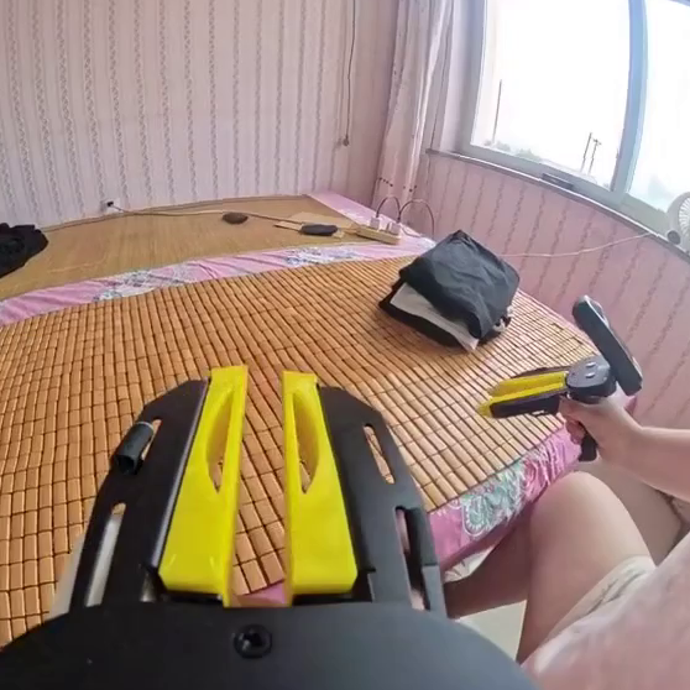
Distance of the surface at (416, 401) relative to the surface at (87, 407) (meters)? 0.644 m
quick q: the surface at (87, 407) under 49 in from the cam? yep
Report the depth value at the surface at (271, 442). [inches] 21.4 in
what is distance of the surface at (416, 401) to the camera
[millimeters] 696 mm
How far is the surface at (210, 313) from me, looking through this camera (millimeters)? 850 mm
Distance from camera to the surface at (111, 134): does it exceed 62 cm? yep
